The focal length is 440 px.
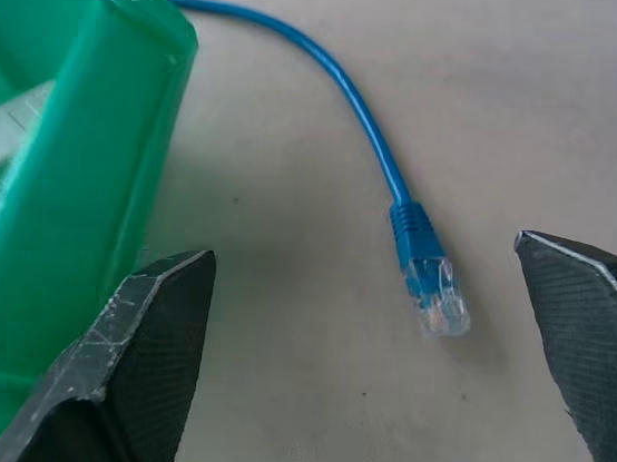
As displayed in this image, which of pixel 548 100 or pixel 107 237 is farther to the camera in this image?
pixel 548 100

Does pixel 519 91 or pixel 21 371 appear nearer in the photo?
pixel 21 371

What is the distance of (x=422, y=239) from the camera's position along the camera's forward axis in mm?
124

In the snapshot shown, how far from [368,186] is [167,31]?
0.234 ft

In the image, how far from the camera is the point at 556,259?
0.083 metres

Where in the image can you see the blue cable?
(363, 121)

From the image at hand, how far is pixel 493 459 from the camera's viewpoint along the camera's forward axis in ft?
0.319

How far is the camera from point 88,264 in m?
0.086

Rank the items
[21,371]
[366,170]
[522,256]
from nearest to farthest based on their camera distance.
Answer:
1. [21,371]
2. [522,256]
3. [366,170]

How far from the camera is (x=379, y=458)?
99 mm

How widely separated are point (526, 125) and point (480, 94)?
2.1 centimetres

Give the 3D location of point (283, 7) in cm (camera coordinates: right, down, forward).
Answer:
(-1.1, -9.7, 19.1)

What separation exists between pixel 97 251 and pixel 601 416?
9.5cm

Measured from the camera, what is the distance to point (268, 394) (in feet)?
0.339

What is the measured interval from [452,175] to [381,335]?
2.37 inches

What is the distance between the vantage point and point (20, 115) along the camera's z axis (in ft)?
0.392

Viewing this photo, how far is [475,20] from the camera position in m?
0.185

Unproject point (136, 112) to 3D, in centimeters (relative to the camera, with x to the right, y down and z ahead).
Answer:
(-4.0, -2.8, 10.5)
